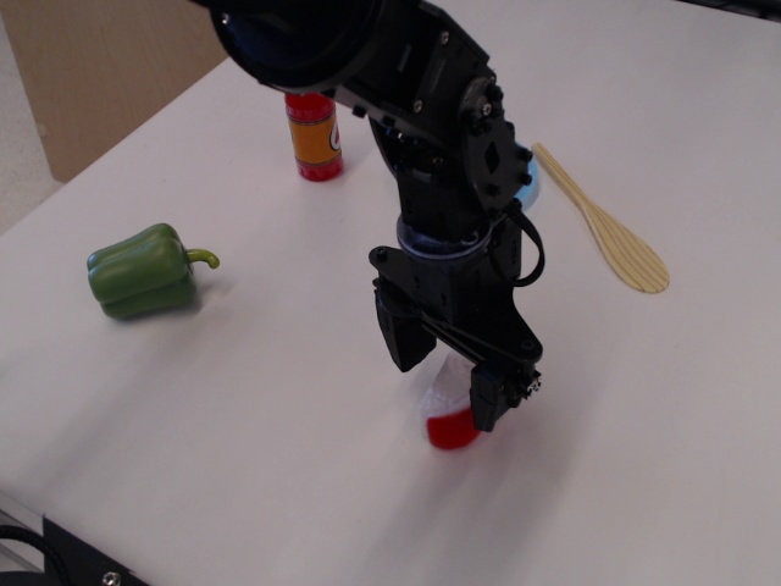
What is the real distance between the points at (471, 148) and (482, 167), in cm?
1.4
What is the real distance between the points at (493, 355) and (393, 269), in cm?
6.6
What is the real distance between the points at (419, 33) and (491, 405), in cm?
17.7
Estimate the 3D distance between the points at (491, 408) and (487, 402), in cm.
0.4
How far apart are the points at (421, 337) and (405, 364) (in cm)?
1.7
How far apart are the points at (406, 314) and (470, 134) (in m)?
0.138
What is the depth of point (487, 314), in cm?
33.2
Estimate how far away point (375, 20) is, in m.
0.184
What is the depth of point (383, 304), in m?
0.365
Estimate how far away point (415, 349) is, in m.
0.395
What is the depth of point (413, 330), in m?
0.383
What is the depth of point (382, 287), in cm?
37.0
